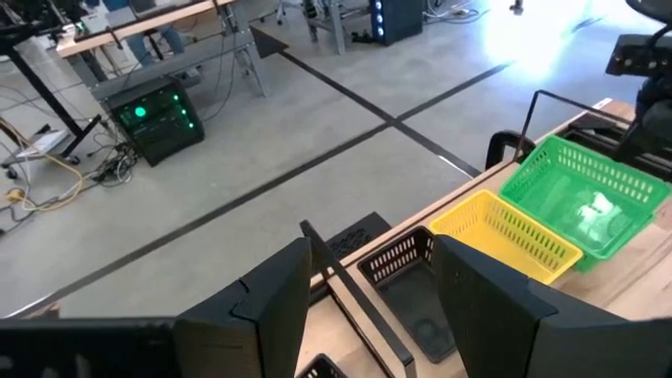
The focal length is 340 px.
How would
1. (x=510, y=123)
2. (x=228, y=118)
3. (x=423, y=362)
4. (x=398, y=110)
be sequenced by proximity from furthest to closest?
(x=228, y=118), (x=398, y=110), (x=510, y=123), (x=423, y=362)

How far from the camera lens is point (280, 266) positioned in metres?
0.082

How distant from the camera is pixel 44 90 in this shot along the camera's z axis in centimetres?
254.4

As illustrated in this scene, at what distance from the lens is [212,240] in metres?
1.862

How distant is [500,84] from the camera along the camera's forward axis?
8.404ft

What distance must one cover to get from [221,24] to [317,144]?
4.468ft

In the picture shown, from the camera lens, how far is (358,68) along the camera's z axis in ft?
10.374

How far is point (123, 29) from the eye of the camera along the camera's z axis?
226.7 centimetres

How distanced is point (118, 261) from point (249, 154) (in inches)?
40.61

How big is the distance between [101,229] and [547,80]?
10.630 ft

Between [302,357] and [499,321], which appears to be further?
[302,357]

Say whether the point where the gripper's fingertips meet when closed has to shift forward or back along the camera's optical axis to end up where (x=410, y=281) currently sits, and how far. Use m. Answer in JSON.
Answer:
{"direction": "forward", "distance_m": 0.383}

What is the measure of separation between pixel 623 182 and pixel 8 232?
3.163 meters

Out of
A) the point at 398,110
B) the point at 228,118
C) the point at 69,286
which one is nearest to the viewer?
the point at 69,286

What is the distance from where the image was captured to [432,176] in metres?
1.945

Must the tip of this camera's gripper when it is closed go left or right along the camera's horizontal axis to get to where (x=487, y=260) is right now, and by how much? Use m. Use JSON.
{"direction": "right", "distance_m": 0.027}

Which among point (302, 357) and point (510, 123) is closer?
point (302, 357)

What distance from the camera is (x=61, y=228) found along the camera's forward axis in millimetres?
2187

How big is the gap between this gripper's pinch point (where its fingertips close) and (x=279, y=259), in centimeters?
3.4

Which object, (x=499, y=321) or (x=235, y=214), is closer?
(x=499, y=321)

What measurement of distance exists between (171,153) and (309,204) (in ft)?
4.330

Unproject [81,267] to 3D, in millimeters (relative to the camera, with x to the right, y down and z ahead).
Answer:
(-1450, 421, 1891)

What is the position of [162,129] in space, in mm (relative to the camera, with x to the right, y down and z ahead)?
(-1290, -456, 2462)

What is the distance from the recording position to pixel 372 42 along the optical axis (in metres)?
3.581

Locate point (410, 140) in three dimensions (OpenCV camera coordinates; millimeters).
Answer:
(463, -342, 2233)

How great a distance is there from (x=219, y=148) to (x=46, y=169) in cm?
152.3

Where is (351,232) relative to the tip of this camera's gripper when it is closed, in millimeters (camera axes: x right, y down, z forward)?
(24, 96, 863)
